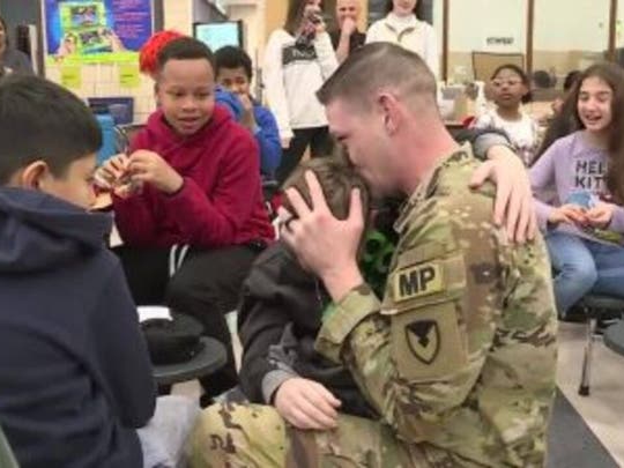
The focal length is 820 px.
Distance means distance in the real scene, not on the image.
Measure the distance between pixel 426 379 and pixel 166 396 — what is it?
2.06ft

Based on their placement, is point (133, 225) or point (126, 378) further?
point (133, 225)

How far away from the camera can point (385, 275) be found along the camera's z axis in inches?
60.1

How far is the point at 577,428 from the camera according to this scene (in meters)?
2.78

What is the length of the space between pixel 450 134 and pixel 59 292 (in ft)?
2.45

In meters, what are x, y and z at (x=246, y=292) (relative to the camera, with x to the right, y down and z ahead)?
(-0.13, 0.12, 1.65)

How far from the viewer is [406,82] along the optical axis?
1.40 m

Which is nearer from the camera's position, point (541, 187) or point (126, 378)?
point (126, 378)

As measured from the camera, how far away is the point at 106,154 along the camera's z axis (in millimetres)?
3403

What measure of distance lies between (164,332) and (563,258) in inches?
63.6

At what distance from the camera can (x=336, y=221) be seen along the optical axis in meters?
1.37

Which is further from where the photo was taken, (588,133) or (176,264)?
(588,133)

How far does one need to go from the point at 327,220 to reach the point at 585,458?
1.63 metres

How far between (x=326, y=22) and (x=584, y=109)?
201cm

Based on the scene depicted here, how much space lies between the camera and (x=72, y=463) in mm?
1169

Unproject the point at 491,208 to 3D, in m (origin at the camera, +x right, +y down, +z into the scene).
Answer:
(0.29, -0.04, 1.30)

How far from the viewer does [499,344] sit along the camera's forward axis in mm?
1336

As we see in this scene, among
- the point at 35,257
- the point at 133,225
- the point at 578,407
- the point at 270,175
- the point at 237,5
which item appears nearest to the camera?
the point at 35,257

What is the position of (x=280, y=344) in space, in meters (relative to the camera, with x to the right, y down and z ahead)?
(-0.06, 0.21, 1.59)

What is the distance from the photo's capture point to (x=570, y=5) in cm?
956

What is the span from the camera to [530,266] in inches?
52.8

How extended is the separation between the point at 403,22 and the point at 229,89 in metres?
1.58

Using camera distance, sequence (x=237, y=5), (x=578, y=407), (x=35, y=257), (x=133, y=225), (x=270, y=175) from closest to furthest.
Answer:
(x=35, y=257) → (x=133, y=225) → (x=578, y=407) → (x=270, y=175) → (x=237, y=5)
